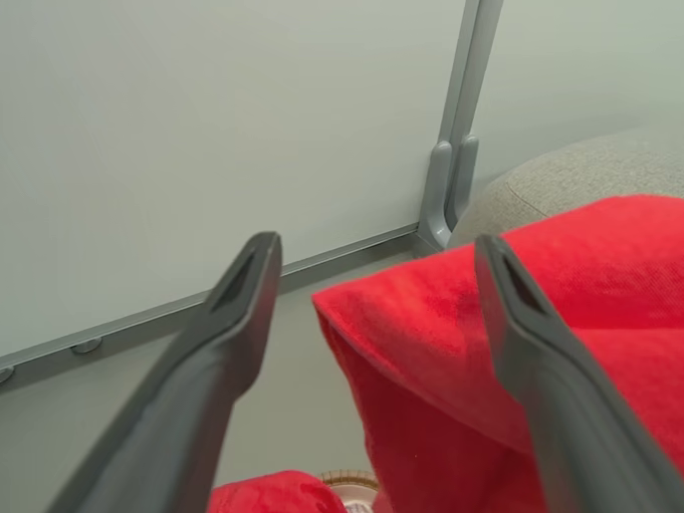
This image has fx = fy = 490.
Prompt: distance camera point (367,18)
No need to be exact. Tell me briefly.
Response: It's about 584 mm away.

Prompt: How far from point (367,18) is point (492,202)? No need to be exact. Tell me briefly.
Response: 279 mm or so.

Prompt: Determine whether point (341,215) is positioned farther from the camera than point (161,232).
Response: Yes.

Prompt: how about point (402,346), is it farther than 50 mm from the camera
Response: Yes.

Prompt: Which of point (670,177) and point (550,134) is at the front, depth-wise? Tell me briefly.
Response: That's point (670,177).

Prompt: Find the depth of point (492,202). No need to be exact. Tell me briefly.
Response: Approximately 516 mm.

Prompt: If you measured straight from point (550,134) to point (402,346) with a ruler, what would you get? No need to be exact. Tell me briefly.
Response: The distance is about 976 mm.

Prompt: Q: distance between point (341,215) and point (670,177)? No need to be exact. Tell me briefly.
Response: Around 438 mm.

